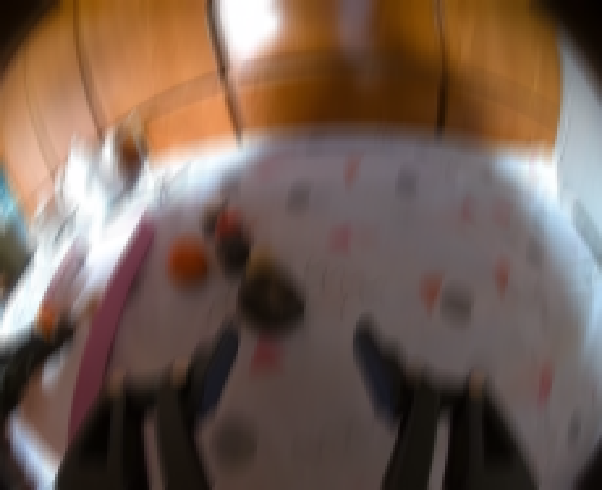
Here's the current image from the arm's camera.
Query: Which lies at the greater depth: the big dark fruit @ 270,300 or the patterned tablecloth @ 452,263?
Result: the patterned tablecloth
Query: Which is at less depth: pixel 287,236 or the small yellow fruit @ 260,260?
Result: the small yellow fruit @ 260,260
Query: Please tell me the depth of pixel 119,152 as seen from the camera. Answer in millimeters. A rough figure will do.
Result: 417 millimeters
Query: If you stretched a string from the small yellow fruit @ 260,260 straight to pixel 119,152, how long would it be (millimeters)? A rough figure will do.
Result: 566 millimeters
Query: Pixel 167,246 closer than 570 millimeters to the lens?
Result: yes
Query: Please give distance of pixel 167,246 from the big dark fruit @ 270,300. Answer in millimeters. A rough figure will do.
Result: 166 millimeters
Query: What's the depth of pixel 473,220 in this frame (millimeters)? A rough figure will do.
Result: 212 millimeters
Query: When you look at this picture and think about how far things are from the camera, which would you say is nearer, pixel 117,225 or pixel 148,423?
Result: pixel 148,423
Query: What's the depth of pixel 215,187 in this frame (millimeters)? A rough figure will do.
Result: 302 millimeters
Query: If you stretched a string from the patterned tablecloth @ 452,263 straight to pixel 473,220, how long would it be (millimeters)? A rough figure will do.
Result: 94 millimeters
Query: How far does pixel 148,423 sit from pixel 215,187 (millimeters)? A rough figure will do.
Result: 292 millimeters
